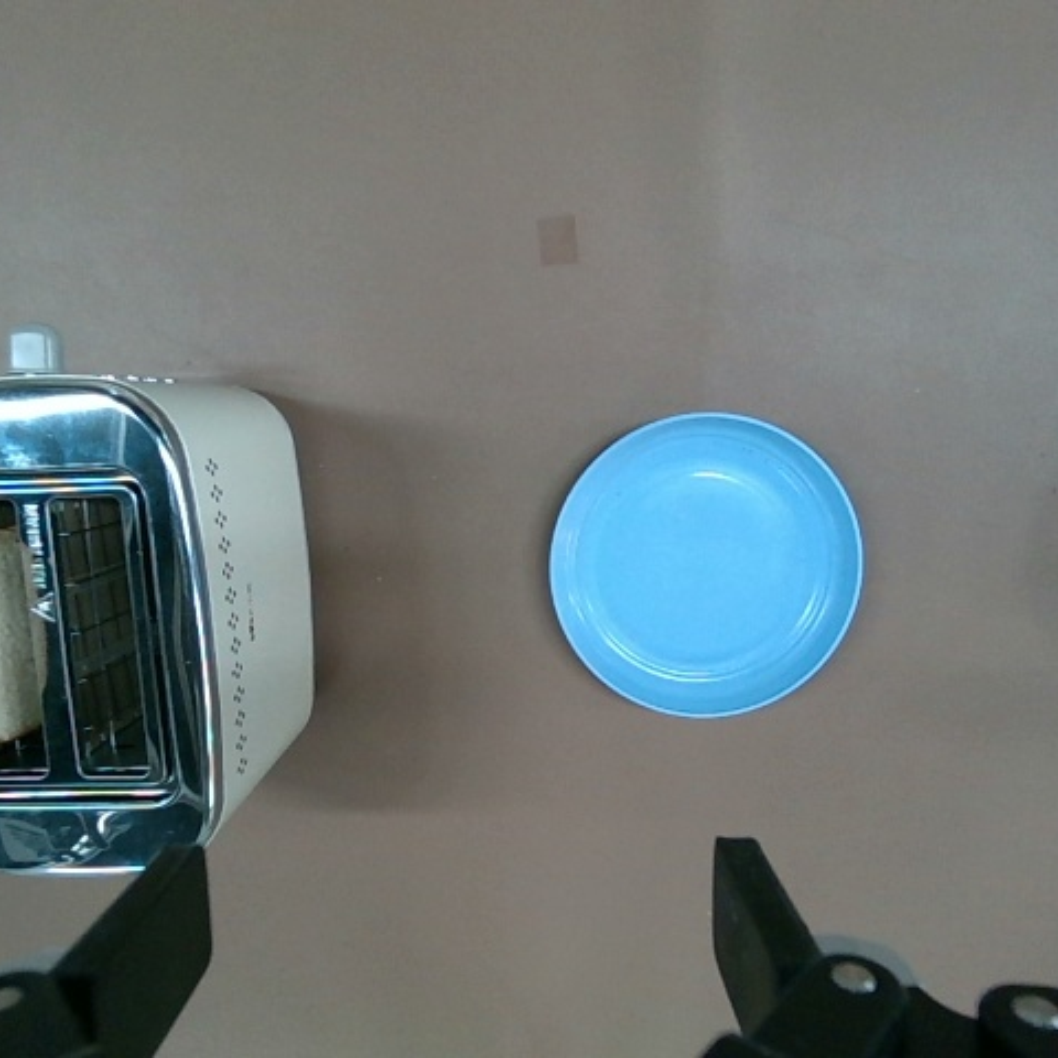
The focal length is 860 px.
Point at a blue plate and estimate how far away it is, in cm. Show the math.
Pixel: (706, 538)
Edge pixels: (552, 564), (862, 564)
Size in the image = 862 - 552 = 310 px
Real size ≈ 19.8 cm
Distance = focal length * real size / size in the image = 860 * 19.8 / 310 = 54.9 cm
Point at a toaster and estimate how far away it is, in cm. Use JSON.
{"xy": [148, 494], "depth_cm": 39.4}
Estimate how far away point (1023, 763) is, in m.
0.576
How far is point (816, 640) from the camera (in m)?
0.555
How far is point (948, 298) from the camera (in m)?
0.533
